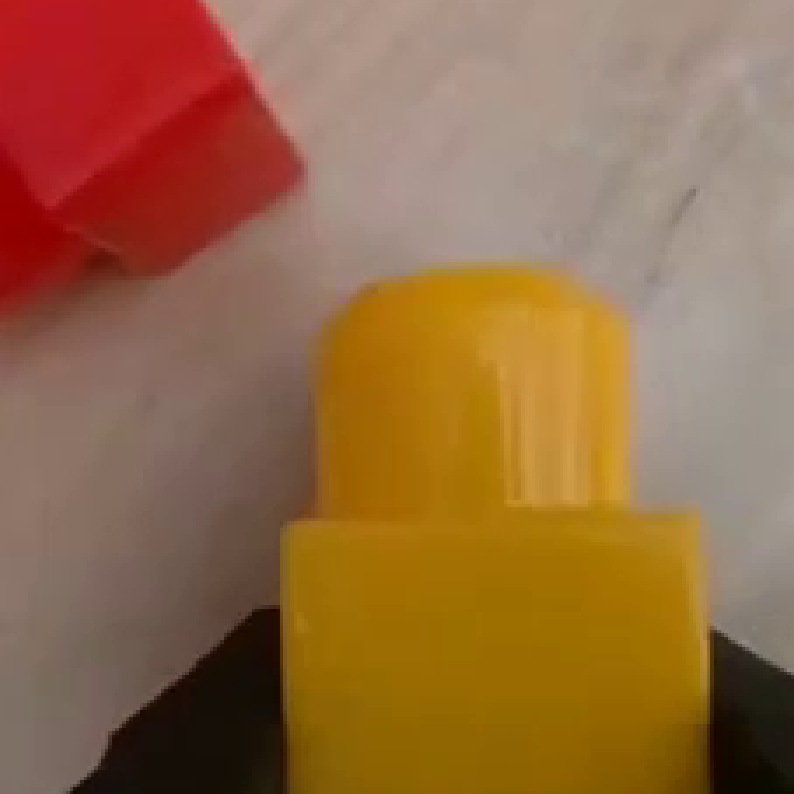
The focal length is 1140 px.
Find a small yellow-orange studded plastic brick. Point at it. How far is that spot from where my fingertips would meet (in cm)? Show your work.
Where the fingertips would meet: pixel (481, 658), depth: about 10.9 cm
Small yellow-orange studded plastic brick: pixel (494, 701), depth: about 8.2 cm
Forward = object depth - fingertip depth = 8.2 - 10.9 = -2.7 cm
Right of the fingertips: about -0.2 cm
Down from the fingertips: about -0.1 cm
Straight-line distance = sqrt(forward^2 + right^2 + down^2) = sqrt((-2.7)^2 + (-0.2)^2 + (-0.1)^2) = 2.7 cm
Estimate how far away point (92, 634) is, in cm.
10.6
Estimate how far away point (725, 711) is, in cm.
8.4
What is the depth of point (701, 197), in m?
0.110
